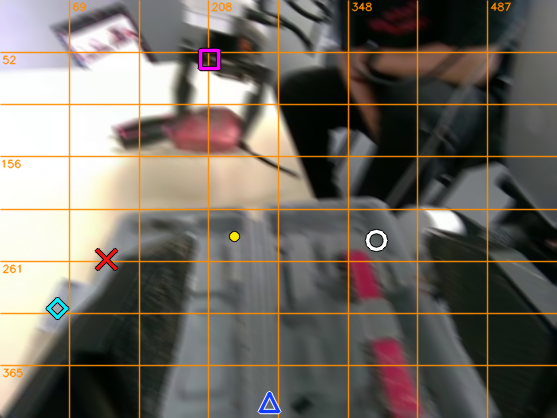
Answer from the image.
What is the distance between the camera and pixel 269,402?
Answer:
18.2cm.
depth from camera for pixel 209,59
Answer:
30.5cm.
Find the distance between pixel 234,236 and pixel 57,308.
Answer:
13.4cm.
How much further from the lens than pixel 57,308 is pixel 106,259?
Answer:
3.5cm.
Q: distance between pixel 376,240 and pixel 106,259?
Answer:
21.6cm.
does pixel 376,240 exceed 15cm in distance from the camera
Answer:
Yep.
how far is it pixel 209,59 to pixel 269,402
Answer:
27.7cm.
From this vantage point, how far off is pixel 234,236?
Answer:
28.1cm.
